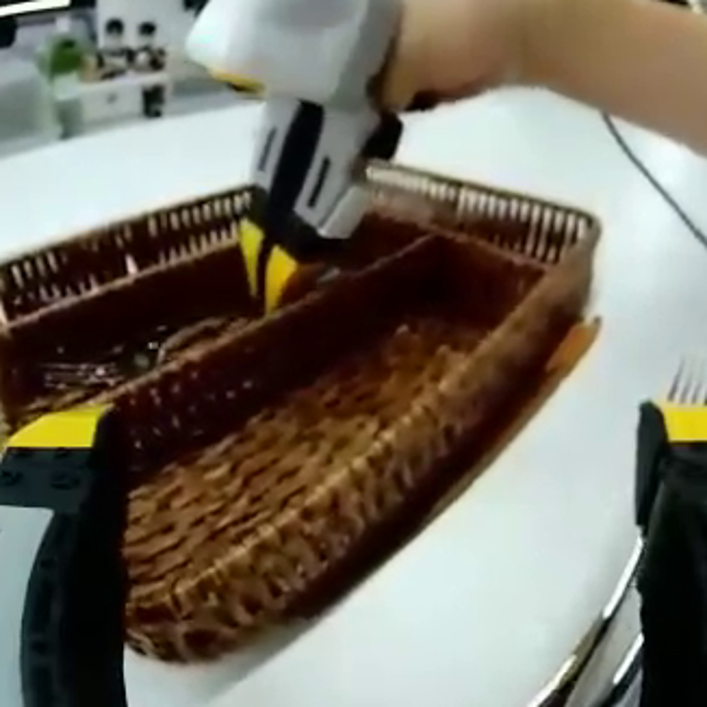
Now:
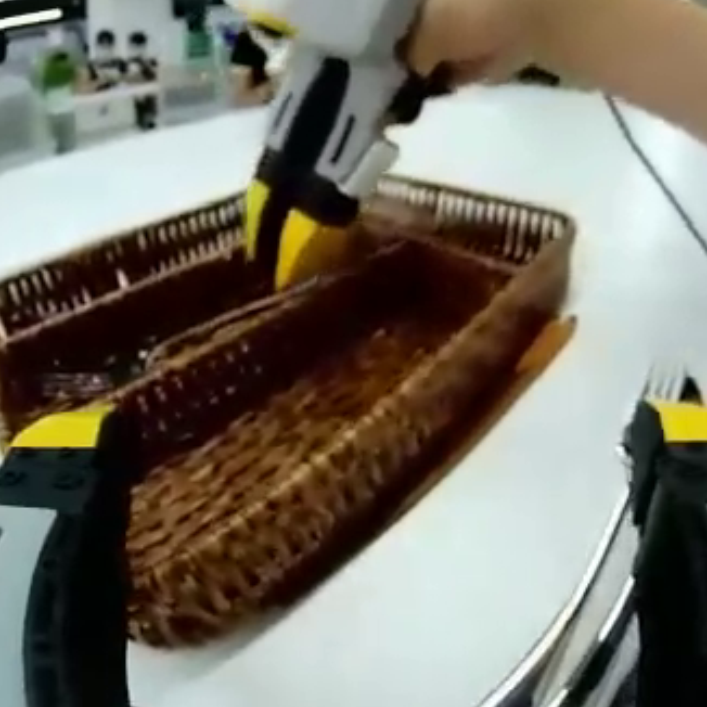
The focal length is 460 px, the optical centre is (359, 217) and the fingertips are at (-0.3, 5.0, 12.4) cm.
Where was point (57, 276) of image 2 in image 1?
[62, 260]
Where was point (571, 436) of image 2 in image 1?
[597, 438]
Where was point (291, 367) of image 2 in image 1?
[313, 362]
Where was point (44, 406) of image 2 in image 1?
[45, 397]
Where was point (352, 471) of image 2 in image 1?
[387, 475]
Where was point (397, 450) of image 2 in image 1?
[428, 451]
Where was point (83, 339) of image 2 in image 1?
[89, 326]
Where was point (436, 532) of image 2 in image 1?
[467, 536]
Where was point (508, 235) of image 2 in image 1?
[531, 233]
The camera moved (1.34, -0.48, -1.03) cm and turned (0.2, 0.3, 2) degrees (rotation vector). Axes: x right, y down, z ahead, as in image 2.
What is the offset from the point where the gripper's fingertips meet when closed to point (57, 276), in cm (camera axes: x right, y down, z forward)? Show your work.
Same point in image 1: (62, 260)
Lens distortion: too large to triangulate
Estimated depth ≈ 26.5 cm
Right of the camera ≈ -20.8 cm
Down from the camera ≈ 4.1 cm
Offset = (right, down, depth) - fingertips = (-20.8, 4.1, 26.5) - (-0.3, 5.0, 12.4) = (-20.5, -0.9, 14.1) cm
Between the fingers? no
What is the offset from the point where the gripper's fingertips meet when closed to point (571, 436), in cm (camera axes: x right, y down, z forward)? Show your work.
Same point in image 1: (597, 438)
Lens distortion: too large to triangulate
Estimated depth ≈ 18.2 cm
Right of the camera ≈ 10.0 cm
Down from the camera ≈ 10.3 cm
Offset = (right, down, depth) - fingertips = (10.0, 10.3, 18.2) - (-0.3, 5.0, 12.4) = (10.3, 5.3, 5.8) cm
Between the fingers? no
